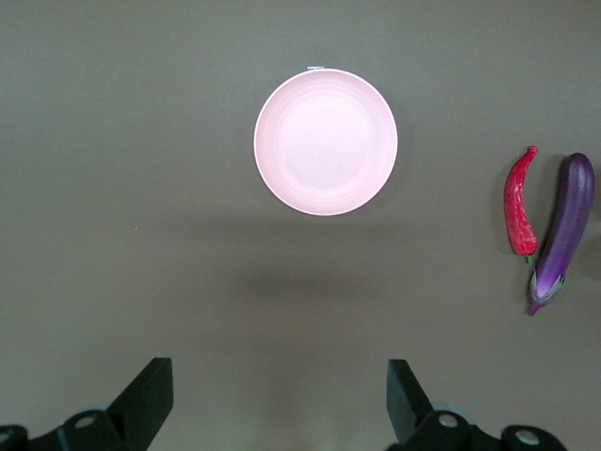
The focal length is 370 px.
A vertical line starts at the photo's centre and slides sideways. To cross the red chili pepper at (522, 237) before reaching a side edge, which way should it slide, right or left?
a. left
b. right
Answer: b.
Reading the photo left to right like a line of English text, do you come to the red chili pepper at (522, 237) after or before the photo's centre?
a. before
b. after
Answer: b.
